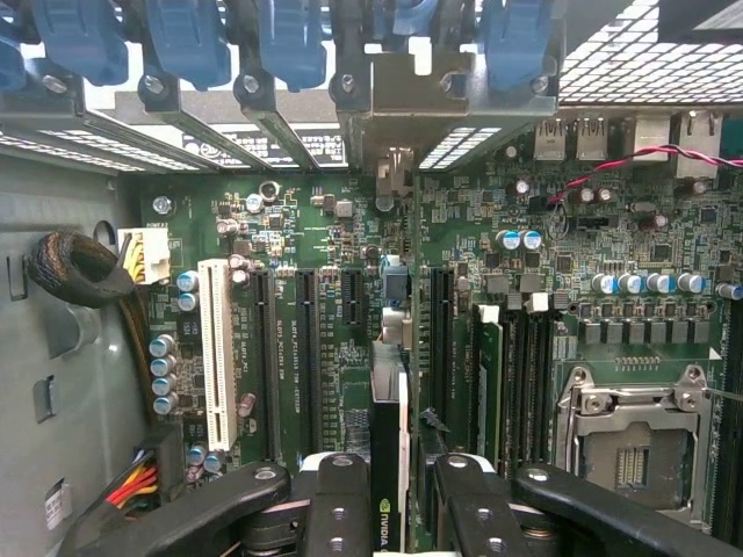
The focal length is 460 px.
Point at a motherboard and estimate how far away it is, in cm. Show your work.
Pixel: (555, 331)
Edge pixels: (154, 364), (728, 329)
Apparent size = √((728 − 154)² + (364 − 329)²) = 575 px
Real size ≈ 27.0 cm
Depth = focal length × real size ÷ apparent size = 460 × 27.0 ÷ 575 = 21.6 cm
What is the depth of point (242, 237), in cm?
20.7
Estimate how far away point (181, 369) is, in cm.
21.3
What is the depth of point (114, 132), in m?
0.117
